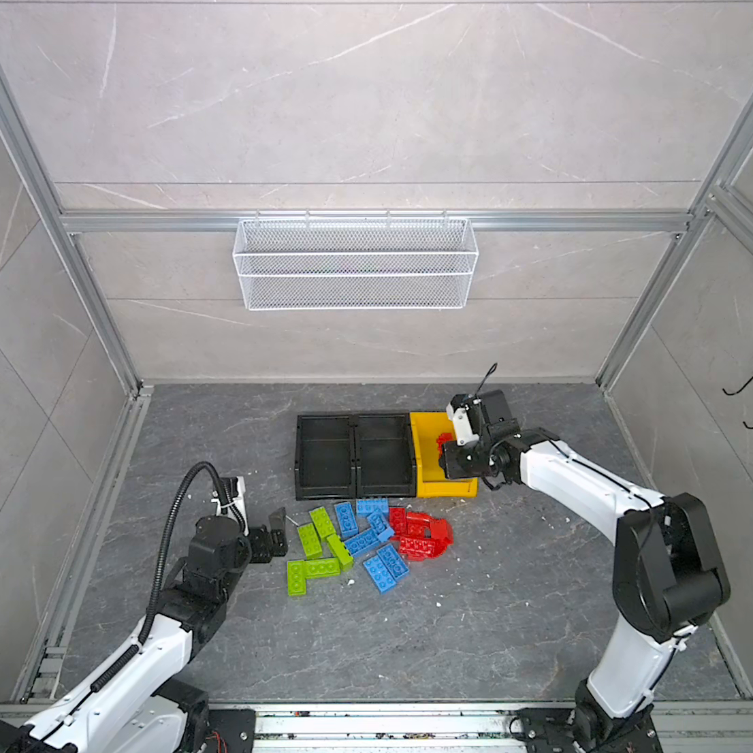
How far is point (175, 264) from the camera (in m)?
1.020
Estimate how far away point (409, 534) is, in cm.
95.0
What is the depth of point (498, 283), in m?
1.059
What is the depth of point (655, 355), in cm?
107.5
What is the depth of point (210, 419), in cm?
116.2
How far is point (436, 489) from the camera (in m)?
0.989
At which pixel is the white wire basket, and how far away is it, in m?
(432, 271), 0.958 m
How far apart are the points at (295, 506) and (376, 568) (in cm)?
21.0
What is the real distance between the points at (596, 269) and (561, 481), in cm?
63.5
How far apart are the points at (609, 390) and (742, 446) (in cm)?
43.9
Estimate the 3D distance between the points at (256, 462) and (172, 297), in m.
0.404
